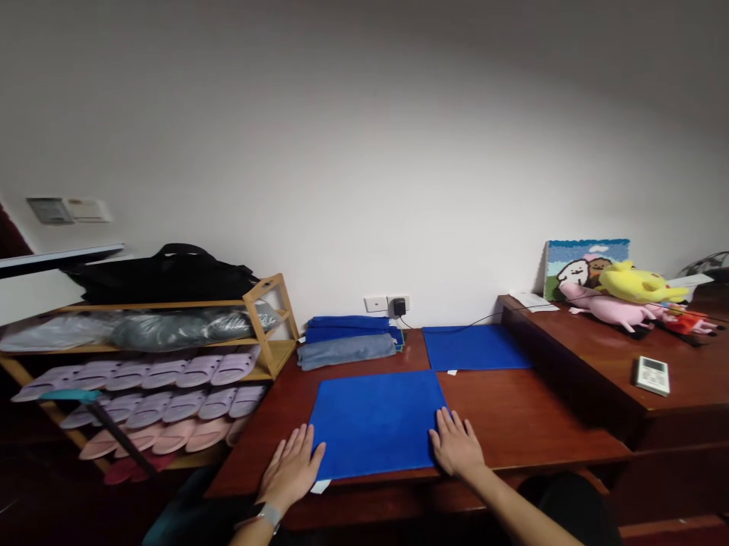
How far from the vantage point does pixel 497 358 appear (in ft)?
2.48

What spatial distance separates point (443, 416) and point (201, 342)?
70.7cm

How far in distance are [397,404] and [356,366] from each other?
0.23 metres

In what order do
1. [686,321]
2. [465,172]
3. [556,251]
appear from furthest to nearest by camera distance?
[465,172], [556,251], [686,321]

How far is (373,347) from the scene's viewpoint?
2.868 feet

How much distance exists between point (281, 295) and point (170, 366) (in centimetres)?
45.4

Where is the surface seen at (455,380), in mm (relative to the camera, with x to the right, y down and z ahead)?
(273, 426, 695)

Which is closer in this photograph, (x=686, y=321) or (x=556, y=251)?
(x=686, y=321)

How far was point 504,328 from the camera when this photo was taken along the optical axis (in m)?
0.93

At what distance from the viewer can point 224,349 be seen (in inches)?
41.03

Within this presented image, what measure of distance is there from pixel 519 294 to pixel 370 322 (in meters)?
0.62

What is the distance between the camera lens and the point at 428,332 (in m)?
0.96

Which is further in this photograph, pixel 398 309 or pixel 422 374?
pixel 398 309

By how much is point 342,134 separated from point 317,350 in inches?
38.72

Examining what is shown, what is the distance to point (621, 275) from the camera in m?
0.60

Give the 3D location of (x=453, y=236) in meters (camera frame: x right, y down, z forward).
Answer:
(0.368, -0.200, 0.956)

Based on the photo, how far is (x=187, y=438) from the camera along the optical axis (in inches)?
39.87

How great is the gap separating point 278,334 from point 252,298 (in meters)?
0.42

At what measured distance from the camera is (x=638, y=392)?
1.318 ft

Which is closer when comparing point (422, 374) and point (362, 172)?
point (422, 374)

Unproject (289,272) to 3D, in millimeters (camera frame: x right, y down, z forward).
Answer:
(-261, -3, 937)

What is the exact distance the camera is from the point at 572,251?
2.611ft

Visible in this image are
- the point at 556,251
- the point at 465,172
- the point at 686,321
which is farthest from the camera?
the point at 465,172
